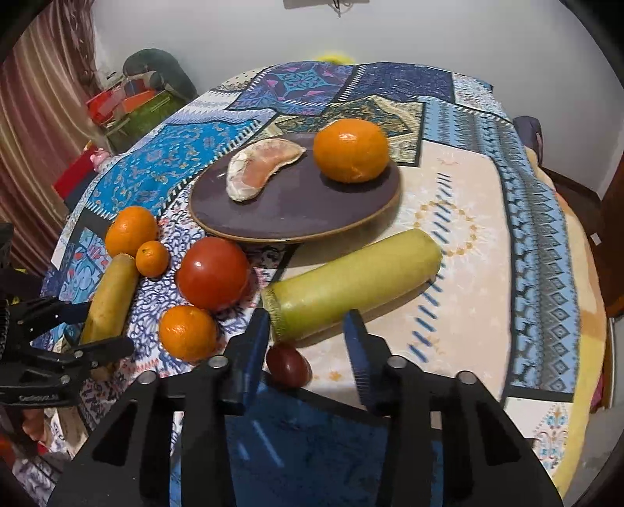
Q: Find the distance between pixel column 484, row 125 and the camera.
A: ~248 mm
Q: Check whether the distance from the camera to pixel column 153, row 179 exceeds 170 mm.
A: yep
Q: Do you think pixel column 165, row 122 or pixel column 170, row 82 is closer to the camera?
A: pixel column 165, row 122
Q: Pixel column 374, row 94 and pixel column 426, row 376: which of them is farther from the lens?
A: pixel column 374, row 94
